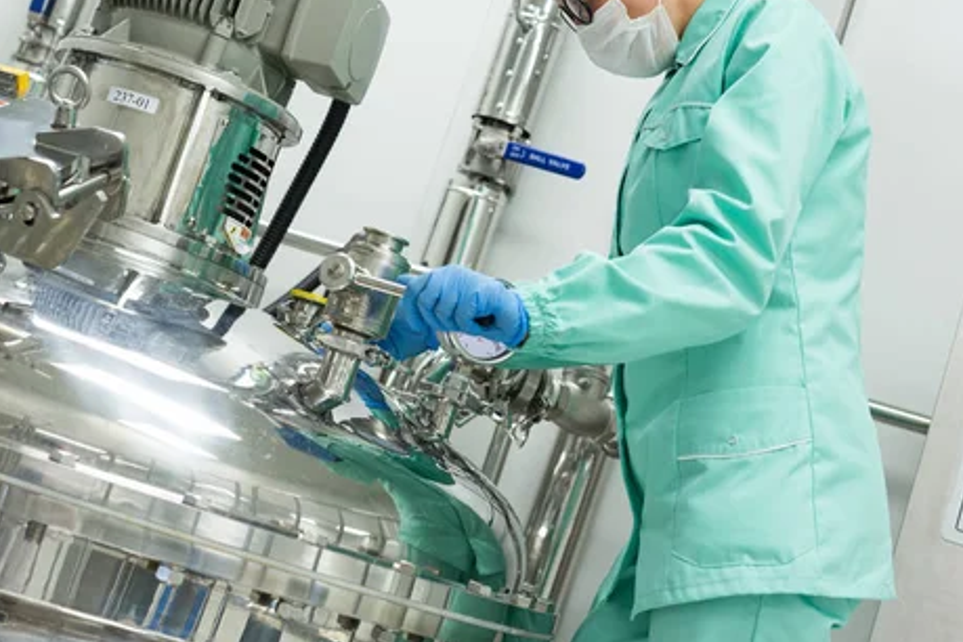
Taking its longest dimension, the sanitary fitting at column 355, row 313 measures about 0.22 metres.
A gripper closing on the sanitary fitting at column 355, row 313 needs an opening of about 0.08 metres.
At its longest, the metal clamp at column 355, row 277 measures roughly 0.10 metres.
